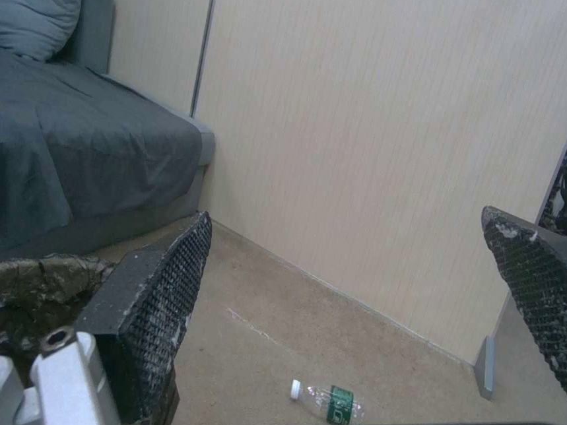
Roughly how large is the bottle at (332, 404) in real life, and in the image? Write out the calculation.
Physical span ≈ 20.1 cm
Opposite edges: (291, 390), (364, 415)
Apparent span = sqrt((364 - 291)^2 + (415 - 390)^2) = 77 px
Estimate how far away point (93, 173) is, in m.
0.807
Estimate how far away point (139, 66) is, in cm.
140.4
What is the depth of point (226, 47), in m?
1.287
